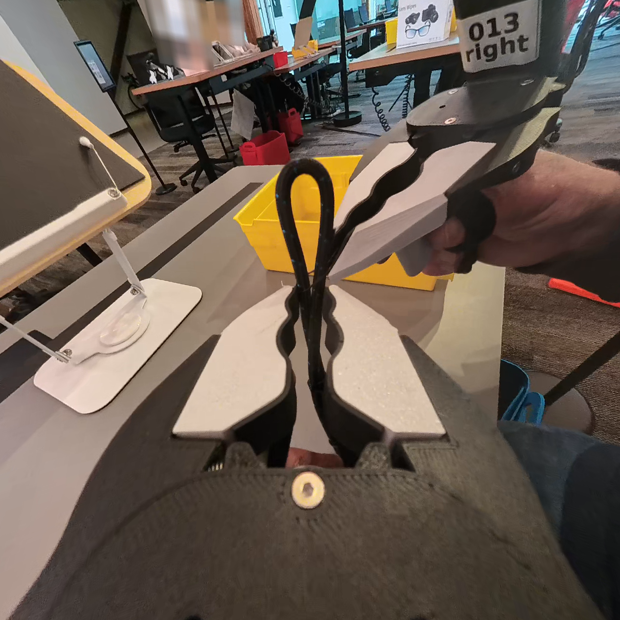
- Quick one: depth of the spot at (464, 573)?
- around 1.6 inches
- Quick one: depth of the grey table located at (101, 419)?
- around 12.4 inches
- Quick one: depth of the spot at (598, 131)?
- around 79.5 inches
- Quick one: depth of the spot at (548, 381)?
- around 34.9 inches
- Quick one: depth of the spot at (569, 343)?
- around 37.9 inches
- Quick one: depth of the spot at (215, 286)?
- around 17.6 inches
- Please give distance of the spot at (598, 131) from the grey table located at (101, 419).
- around 133.1 inches
